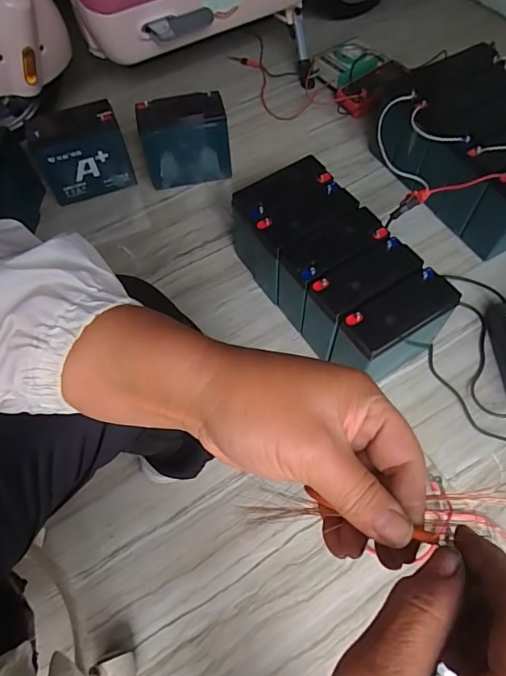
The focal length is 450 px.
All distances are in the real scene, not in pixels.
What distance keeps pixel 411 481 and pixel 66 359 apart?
0.594ft

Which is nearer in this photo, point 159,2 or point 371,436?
point 371,436

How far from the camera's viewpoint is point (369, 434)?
0.706 feet

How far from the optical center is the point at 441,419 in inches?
30.90

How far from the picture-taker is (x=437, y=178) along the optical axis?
910 mm

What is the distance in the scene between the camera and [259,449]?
19.9 cm

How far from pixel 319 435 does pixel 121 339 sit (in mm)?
110

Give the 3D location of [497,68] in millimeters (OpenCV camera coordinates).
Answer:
(532, -585, 988)

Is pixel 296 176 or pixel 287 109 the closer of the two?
pixel 296 176

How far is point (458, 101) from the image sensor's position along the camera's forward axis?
92.2cm

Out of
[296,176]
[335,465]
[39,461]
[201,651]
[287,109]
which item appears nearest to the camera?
[335,465]

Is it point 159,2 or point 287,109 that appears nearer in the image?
point 159,2

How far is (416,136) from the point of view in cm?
90.5

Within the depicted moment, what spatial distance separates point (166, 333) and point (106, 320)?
34mm

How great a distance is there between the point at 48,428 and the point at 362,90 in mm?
1133

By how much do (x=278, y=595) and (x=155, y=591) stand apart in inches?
7.04

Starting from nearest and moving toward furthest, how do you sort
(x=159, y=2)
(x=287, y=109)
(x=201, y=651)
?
(x=201, y=651) → (x=159, y=2) → (x=287, y=109)

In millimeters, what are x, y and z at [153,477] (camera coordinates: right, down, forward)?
(-160, 225, 730)

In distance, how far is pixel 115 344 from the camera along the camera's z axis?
23.3cm

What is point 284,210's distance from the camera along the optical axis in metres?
0.78

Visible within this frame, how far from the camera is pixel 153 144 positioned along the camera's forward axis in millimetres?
926

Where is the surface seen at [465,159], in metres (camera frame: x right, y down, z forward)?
(0.406, -0.342, 0.868)

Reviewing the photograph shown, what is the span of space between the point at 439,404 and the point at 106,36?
38.72 inches
